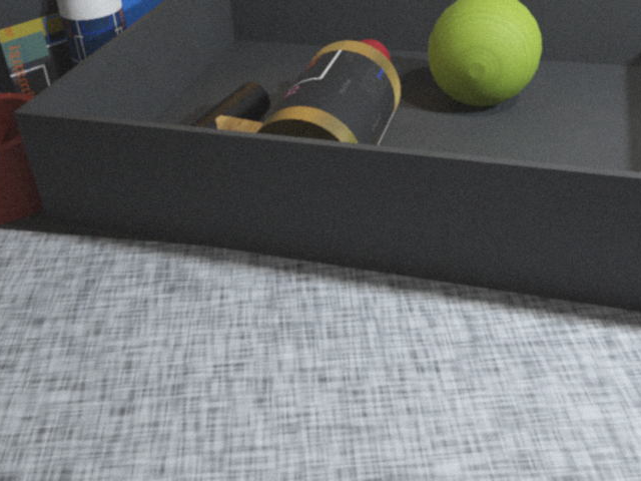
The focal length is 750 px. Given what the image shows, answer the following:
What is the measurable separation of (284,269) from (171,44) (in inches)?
9.75

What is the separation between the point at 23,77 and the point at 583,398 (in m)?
0.479

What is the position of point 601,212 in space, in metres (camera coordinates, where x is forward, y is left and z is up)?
(0.349, -0.129, 0.013)

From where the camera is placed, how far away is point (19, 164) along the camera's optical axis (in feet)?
1.486

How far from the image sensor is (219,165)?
39.9cm

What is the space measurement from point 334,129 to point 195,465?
0.192 metres

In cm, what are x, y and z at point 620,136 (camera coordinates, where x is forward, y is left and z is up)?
(50.8, -20.1, 6.9)

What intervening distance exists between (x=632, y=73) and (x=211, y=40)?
0.340 metres

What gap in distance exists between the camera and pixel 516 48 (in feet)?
1.653

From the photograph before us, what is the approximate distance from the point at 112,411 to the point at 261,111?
270 millimetres

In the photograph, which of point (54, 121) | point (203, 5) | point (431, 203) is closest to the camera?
point (431, 203)

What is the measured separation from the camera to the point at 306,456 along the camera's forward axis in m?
0.314

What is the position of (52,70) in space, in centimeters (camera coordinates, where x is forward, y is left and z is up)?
(60.5, 21.7, 13.8)

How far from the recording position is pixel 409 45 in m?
0.641

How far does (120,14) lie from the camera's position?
58.3cm

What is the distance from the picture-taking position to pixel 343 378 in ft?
1.144

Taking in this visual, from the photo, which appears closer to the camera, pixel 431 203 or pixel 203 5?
pixel 431 203

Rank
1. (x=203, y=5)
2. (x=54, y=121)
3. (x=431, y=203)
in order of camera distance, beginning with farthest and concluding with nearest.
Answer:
(x=203, y=5), (x=54, y=121), (x=431, y=203)

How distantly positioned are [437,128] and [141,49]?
21.7cm

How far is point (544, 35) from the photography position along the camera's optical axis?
23.74 inches

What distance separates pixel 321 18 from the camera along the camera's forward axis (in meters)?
0.650
